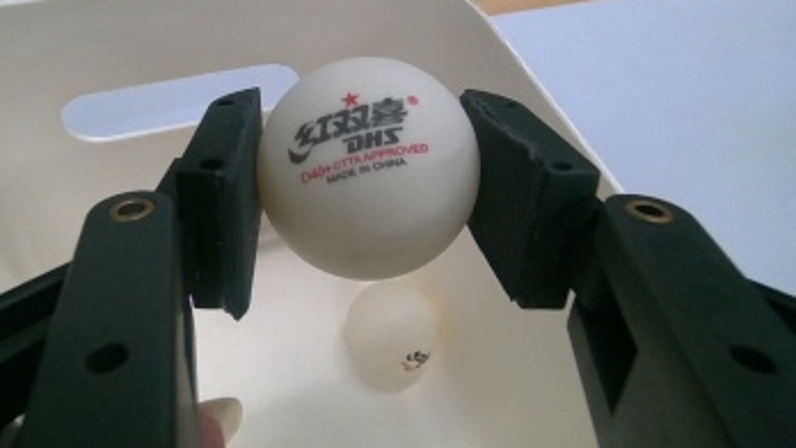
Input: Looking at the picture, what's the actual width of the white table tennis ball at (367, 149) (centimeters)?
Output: about 4.4 centimeters
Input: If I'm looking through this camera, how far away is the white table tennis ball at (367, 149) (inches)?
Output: about 3.6 inches
